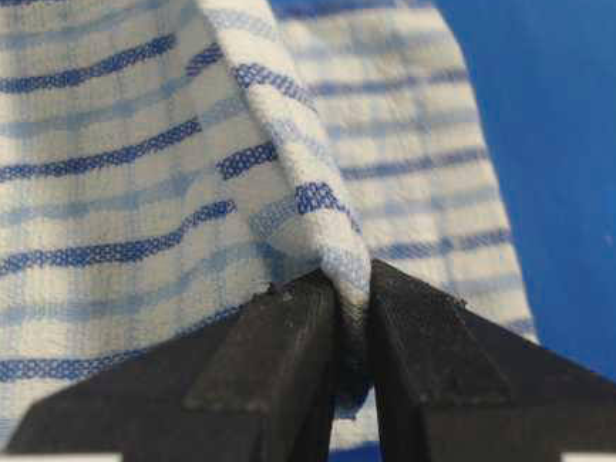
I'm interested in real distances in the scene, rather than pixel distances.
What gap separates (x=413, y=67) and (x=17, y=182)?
0.114 metres

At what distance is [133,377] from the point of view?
0.100 m

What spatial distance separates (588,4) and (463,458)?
234 mm

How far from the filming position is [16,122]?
246mm

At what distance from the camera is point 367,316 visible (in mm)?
142

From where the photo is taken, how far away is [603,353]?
24.1 centimetres

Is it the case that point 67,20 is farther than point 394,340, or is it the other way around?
point 67,20

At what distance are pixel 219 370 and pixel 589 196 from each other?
18.4cm

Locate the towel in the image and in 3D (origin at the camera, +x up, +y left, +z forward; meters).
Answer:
(78, 202), at (0.007, 0.060, 0.238)

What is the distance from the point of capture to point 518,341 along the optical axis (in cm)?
11.2

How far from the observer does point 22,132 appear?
9.64 inches

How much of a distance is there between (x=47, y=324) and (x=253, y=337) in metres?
0.123

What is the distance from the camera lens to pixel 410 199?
24.7 cm

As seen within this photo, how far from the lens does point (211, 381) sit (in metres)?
0.100

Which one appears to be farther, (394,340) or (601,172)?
(601,172)

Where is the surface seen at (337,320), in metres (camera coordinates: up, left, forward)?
(-0.014, -0.005, 0.142)

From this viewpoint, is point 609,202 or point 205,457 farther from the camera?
point 609,202

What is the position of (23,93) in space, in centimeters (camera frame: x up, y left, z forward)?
(3.8, 7.8, 25.0)
